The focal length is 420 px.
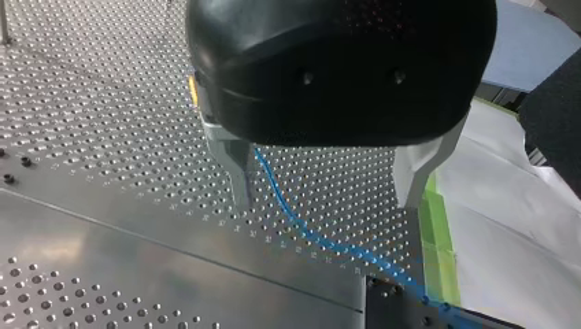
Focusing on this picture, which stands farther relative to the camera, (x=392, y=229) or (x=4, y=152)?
(x=392, y=229)

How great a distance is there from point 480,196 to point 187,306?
55.4cm

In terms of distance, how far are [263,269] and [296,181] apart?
16.2cm

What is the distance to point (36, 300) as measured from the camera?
0.37 meters

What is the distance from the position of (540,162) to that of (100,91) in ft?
2.99

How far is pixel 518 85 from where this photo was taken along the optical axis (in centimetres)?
102.6

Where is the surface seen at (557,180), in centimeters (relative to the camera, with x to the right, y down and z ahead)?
(57.1, 0.6, 91.1)

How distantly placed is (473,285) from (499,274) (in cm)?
6.4

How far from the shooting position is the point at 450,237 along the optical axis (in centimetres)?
62.6

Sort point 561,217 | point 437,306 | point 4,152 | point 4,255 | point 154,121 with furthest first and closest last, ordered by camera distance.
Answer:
point 561,217 > point 154,121 > point 437,306 > point 4,152 > point 4,255

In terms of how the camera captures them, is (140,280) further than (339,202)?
No

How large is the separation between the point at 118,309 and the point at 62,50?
16.93 inches

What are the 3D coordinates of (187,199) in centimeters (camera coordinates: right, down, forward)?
(-13.3, 2.7, 51.1)

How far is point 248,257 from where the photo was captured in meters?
0.48

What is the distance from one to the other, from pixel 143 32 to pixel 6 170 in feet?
1.23

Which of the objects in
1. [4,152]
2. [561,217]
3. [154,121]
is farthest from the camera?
[561,217]

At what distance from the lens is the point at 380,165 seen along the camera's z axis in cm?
69.6

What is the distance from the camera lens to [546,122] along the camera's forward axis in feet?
3.16

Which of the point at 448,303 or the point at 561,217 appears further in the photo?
the point at 561,217

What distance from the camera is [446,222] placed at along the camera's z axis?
0.65 metres

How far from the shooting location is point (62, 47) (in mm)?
630

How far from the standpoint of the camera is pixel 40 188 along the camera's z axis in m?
0.45

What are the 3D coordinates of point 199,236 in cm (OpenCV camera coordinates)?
(-11.0, 6.8, 47.9)
